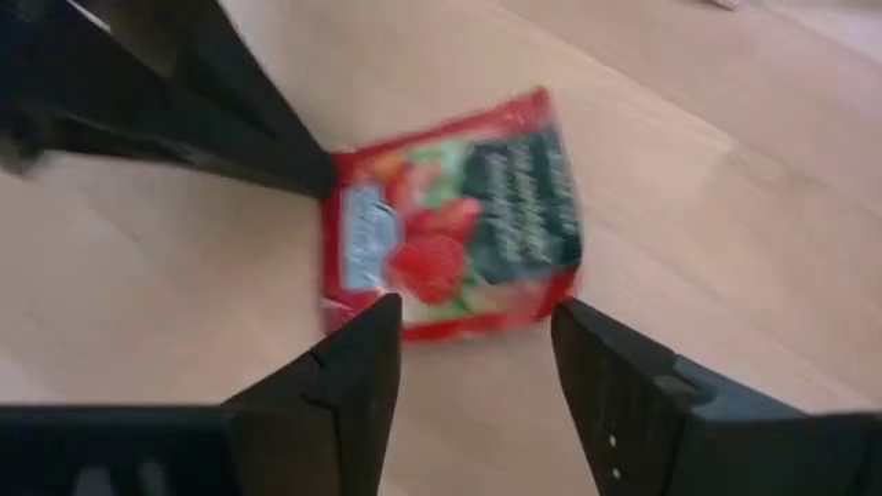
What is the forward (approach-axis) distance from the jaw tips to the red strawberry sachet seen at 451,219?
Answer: About 1.3 inches along the axis.
